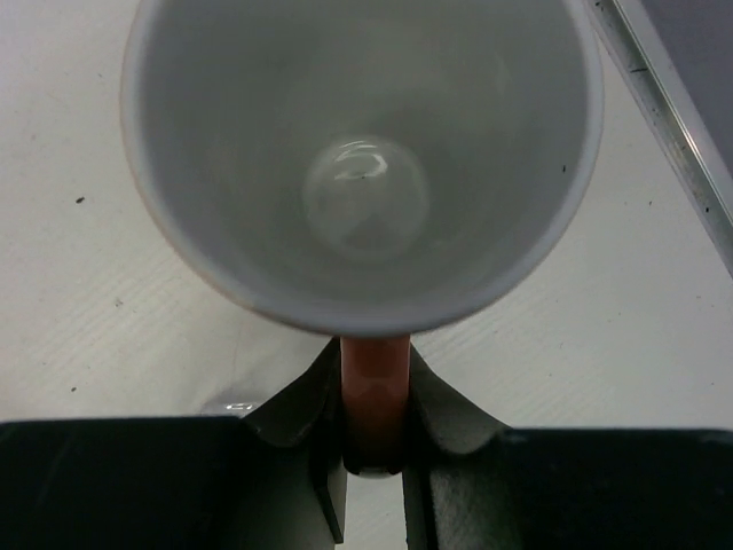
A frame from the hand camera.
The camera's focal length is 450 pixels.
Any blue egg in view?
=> no
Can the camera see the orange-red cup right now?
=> yes
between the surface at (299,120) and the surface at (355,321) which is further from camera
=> the surface at (299,120)
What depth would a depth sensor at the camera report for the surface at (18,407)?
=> approx. 0.194 m
